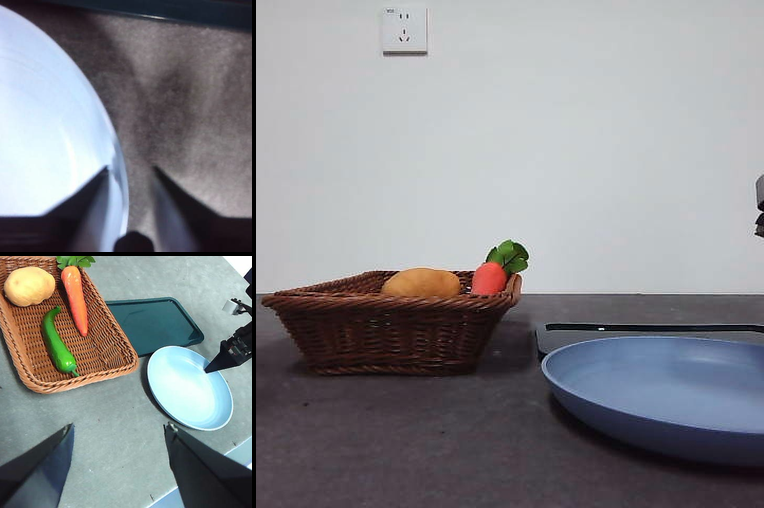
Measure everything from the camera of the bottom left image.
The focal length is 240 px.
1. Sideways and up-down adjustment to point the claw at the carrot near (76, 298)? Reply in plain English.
I'd say 3.3 in left and 2.4 in up.
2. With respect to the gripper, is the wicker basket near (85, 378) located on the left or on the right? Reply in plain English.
Left, judging by the image.
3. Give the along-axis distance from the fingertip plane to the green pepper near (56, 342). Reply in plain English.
About 11.2 in.
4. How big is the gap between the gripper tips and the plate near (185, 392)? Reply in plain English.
The fingertips are 15.7 in from the plate near (185, 392).
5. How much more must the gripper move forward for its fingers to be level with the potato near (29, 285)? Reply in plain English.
13.2 in from the fingertips.
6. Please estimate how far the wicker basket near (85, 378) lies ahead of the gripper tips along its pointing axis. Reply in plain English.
About 8.7 in along the axis.
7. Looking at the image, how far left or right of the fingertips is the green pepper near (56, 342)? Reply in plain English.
My estimate is 4.2 in left.
